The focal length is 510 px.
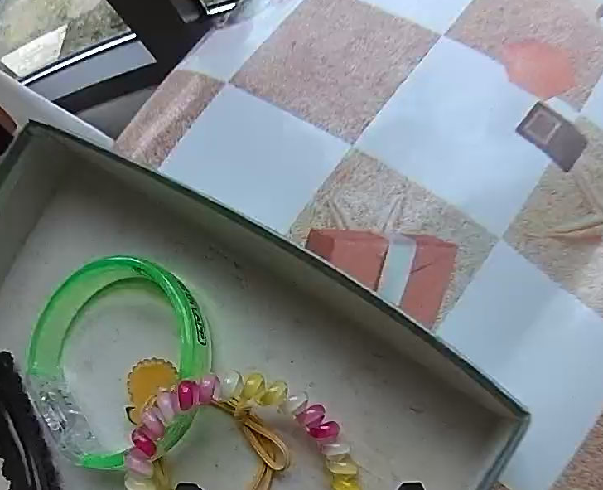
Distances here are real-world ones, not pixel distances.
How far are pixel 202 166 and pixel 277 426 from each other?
105mm

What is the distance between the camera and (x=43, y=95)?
80.2 centimetres

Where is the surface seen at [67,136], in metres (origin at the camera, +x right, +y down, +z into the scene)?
(-0.087, -0.045, 0.177)

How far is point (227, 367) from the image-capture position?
0.550ft

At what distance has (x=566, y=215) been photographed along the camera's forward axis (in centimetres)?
16.5

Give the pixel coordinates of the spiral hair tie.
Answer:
(325,430)

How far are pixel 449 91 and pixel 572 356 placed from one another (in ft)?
0.353

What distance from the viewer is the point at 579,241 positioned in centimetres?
16.1

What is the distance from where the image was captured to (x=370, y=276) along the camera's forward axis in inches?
6.73

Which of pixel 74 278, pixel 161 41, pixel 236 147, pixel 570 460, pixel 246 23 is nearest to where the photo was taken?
pixel 570 460

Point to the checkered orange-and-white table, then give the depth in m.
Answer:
(476, 137), 0.179 m

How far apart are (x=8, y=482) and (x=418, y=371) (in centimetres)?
17.5

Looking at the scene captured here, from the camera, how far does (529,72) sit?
0.184m

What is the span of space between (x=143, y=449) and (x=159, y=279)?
57mm

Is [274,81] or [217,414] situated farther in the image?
[274,81]

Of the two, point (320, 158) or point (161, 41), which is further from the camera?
point (161, 41)

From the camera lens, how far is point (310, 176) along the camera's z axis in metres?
0.187

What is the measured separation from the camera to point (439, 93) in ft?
0.617

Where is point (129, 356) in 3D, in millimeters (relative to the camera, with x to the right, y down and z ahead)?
(-64, 39, 178)
